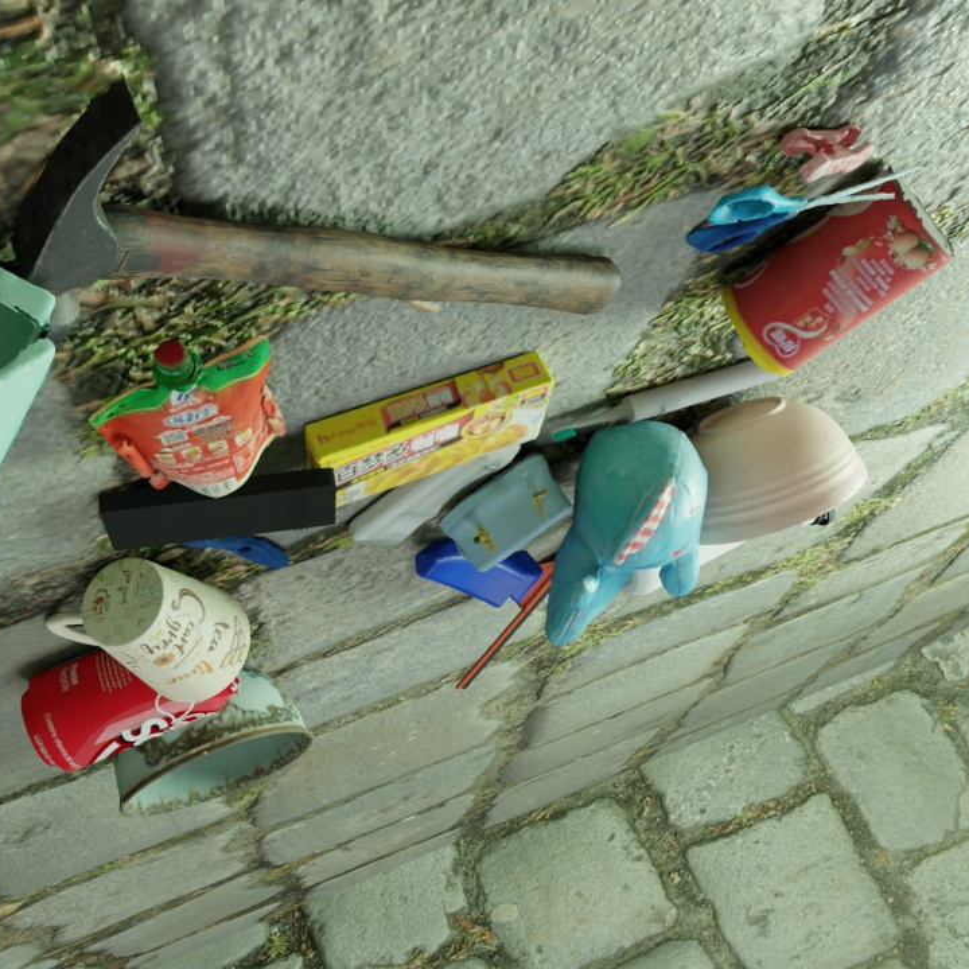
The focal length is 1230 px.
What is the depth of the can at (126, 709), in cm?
88.6
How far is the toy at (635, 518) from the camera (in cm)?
89.1
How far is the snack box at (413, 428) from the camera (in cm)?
75.8
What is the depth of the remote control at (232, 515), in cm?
72.2
